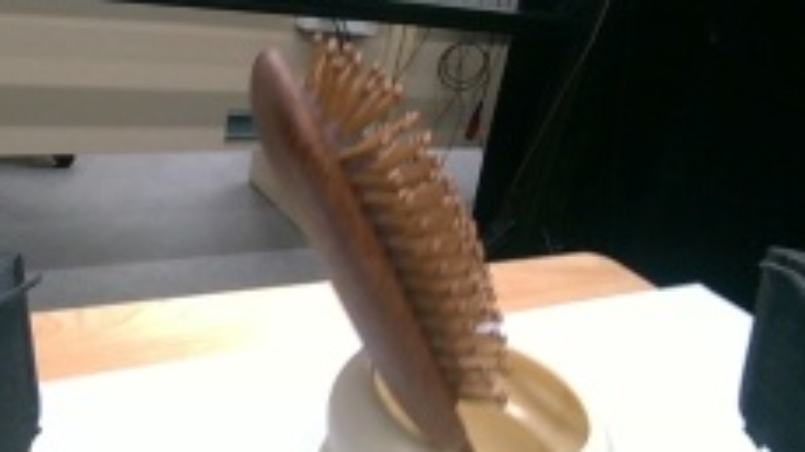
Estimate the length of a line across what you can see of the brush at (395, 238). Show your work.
Physical size ≈ 4.0 cm
Endpoints: (331, 271), (462, 205)
Size in the image = √((462 - 331)² + (271 - 205)²) = 147 px
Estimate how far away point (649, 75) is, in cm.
145.9
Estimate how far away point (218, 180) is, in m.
2.222
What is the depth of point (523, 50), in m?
1.437
